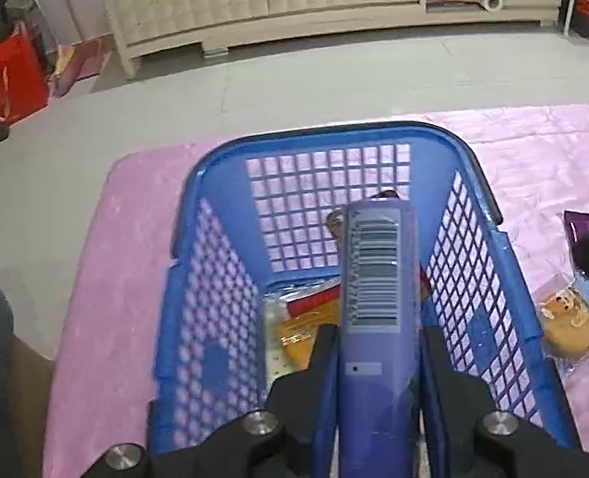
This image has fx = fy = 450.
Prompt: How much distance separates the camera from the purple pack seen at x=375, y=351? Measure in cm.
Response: about 9.9 centimeters

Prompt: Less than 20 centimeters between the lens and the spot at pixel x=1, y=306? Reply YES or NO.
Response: NO

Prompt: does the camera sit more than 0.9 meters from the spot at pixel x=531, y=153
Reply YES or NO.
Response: NO

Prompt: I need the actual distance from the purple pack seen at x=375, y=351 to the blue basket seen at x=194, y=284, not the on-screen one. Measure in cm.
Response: about 15.7 centimeters

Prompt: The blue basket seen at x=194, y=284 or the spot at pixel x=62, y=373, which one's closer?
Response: the blue basket seen at x=194, y=284

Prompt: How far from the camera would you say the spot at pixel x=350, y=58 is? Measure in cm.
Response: about 137.5 centimeters

